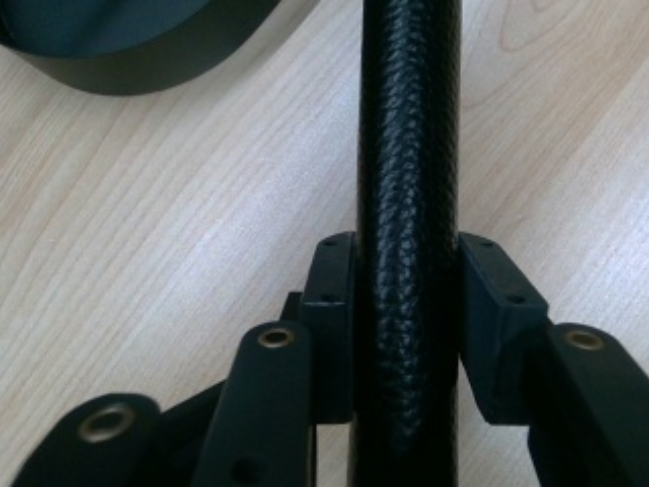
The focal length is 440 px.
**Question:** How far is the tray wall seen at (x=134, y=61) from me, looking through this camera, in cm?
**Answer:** 18.0

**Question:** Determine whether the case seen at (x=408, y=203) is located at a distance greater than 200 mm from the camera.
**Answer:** no

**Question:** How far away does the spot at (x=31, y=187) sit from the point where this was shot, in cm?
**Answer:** 20.8

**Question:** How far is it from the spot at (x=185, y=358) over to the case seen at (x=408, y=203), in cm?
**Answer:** 13.0

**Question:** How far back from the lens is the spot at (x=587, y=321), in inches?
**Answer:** 6.0

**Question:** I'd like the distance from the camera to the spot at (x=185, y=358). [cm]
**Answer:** 18.3

